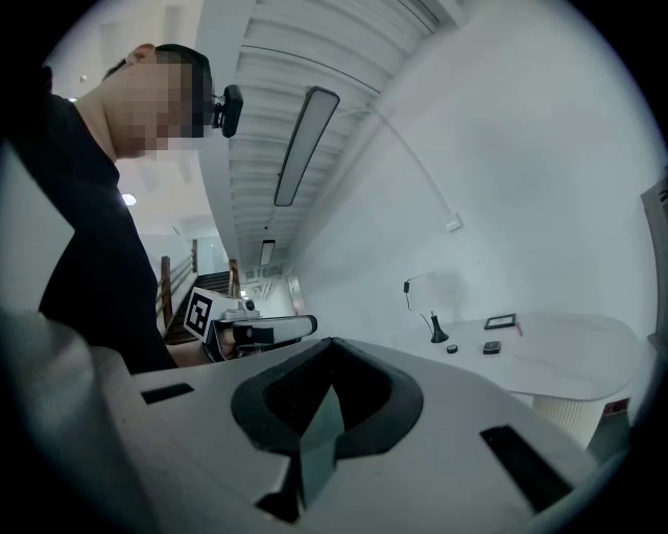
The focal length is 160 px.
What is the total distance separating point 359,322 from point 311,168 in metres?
1.763

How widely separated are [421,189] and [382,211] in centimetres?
34.7

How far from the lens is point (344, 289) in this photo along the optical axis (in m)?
1.733

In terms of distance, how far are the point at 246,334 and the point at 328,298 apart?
6.432 ft

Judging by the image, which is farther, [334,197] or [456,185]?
[334,197]

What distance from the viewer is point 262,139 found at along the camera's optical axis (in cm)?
107.0

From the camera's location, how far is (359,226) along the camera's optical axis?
1.410 m

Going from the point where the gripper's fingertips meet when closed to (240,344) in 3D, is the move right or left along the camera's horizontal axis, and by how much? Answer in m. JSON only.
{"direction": "left", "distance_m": 0.102}

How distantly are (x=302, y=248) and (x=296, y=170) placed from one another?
1538mm

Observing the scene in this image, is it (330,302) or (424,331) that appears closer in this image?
(424,331)

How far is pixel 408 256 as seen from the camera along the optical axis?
102.6cm

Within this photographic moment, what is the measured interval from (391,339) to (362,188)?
1.339 metres

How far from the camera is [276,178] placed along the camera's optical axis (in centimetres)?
155.8

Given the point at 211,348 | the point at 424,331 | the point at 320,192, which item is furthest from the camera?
the point at 320,192

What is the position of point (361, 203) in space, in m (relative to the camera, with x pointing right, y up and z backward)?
(0.239, 0.559, -1.340)

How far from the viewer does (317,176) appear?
1726 millimetres

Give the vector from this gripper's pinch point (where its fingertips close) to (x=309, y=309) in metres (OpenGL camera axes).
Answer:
(-0.434, -0.695, -2.550)

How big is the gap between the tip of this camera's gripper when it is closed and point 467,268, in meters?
0.943

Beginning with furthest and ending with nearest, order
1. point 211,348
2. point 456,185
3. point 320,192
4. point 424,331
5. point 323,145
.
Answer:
point 320,192, point 323,145, point 424,331, point 456,185, point 211,348

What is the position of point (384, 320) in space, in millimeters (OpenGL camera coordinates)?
(431, -472, -1288)

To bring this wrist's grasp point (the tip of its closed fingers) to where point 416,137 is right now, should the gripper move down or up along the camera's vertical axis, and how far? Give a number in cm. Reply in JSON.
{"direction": "up", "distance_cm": 89.1}

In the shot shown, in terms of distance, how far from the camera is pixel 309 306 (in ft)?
8.575

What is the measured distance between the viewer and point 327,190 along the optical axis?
178.2 cm

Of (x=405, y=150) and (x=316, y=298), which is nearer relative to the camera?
(x=405, y=150)

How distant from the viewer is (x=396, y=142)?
919 millimetres

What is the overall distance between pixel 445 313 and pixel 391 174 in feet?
3.332

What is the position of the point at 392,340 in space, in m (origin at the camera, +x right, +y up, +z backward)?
(0.492, -0.631, -1.217)
